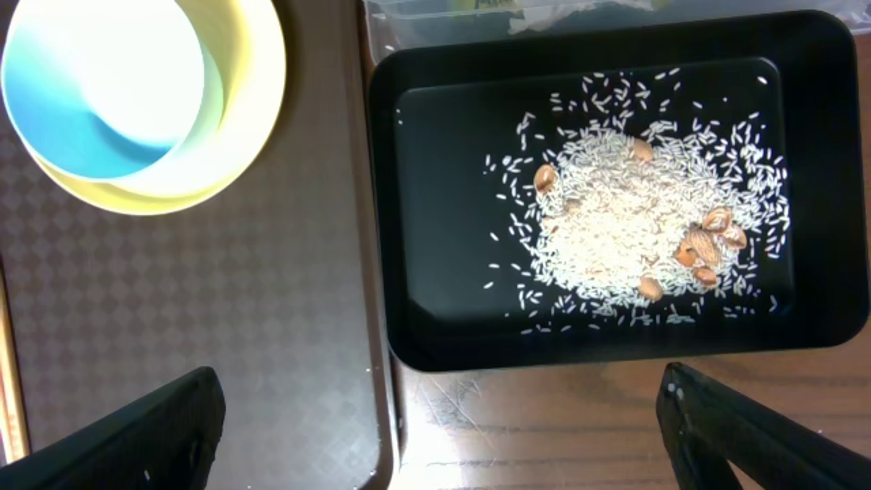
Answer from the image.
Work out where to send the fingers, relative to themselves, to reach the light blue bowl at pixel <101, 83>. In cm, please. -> 22.2 left, 4.7 up, 23.5 forward
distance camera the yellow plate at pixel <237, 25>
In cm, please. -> 28.1
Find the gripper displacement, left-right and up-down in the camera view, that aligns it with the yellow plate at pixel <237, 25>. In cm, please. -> 12.6 left, 8.2 up
